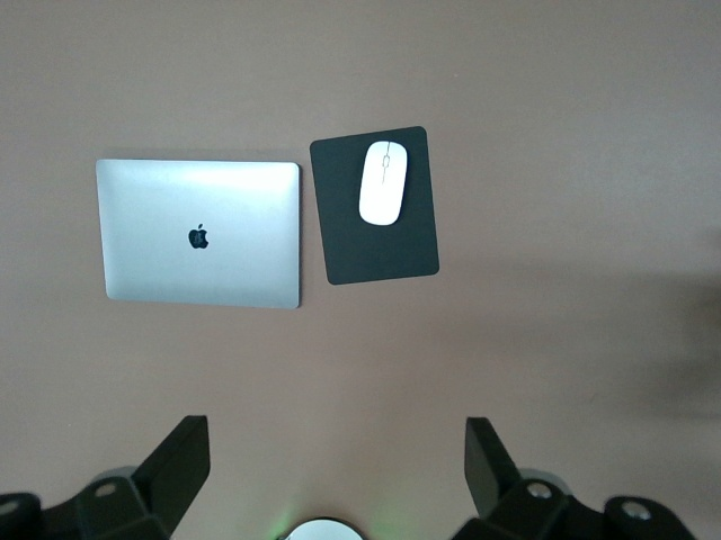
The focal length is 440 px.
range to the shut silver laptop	642 mm
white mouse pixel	(x=383, y=181)
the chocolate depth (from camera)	no chocolate visible
